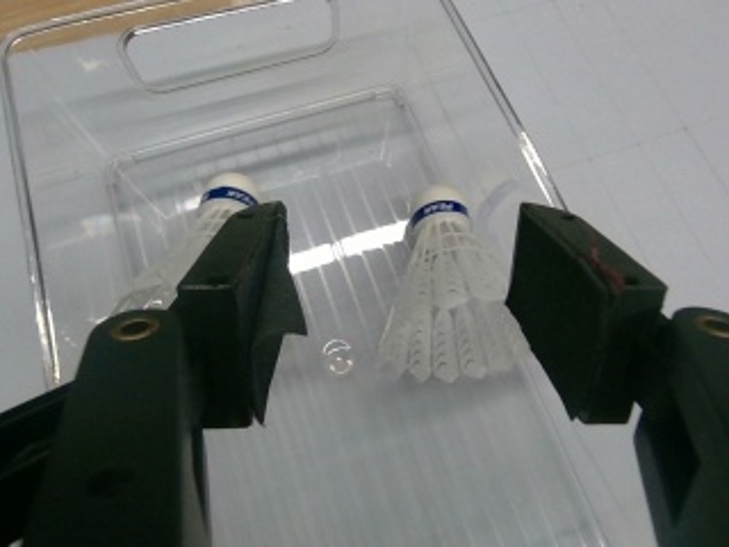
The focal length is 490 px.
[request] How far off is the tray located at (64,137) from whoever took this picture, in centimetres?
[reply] approximately 24.1 cm
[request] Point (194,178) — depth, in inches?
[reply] approximately 9.3 in
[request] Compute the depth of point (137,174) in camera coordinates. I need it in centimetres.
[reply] approximately 23.6 cm
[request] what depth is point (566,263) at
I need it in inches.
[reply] approximately 3.6 in
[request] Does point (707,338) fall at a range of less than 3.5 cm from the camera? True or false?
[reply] false
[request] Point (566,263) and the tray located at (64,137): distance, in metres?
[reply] approximately 0.245 m
